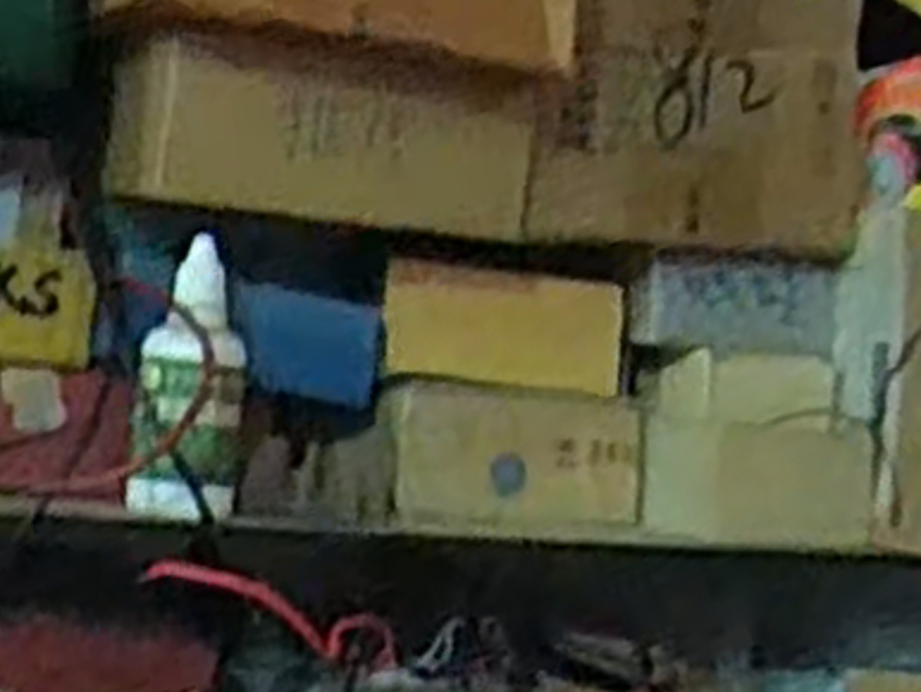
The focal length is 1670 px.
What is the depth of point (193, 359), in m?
0.54
